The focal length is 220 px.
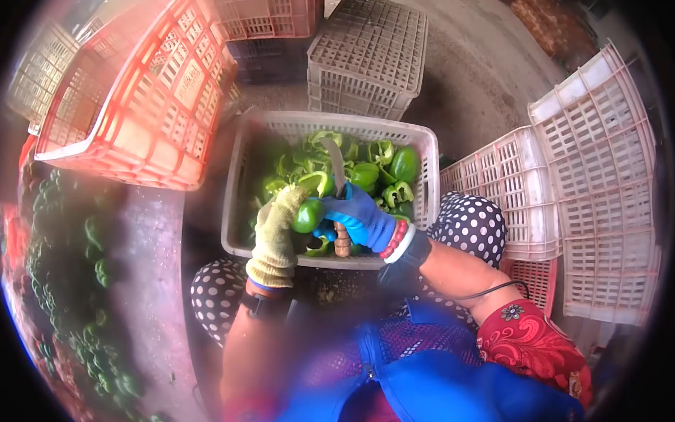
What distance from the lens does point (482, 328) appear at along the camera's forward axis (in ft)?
0.714

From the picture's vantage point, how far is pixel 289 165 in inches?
21.59

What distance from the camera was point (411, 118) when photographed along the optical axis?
0.869 meters

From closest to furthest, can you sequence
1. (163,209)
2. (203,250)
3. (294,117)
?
(163,209), (294,117), (203,250)

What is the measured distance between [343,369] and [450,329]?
150mm

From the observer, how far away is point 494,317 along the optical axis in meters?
0.214

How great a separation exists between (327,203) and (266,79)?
0.791 meters

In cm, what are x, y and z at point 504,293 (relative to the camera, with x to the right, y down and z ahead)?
(24.7, 12.7, 24.5)

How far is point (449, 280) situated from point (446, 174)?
1.660 feet

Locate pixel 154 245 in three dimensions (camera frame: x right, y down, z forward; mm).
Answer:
(-414, 88, 378)

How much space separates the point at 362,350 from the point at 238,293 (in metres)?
0.200

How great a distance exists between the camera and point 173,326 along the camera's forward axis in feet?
1.188

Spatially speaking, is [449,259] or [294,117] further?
[294,117]

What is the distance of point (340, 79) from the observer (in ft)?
1.844

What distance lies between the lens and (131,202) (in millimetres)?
388

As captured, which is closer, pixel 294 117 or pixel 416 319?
pixel 416 319

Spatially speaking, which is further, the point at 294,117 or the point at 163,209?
the point at 294,117

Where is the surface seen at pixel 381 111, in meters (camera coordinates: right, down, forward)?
(0.144, -0.319, 0.662)

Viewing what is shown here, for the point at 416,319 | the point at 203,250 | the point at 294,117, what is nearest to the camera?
the point at 416,319

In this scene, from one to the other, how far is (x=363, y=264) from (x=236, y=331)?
30.2 cm

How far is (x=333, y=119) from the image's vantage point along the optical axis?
514 mm

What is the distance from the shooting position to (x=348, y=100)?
25.68 inches

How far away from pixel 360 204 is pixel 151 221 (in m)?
0.470
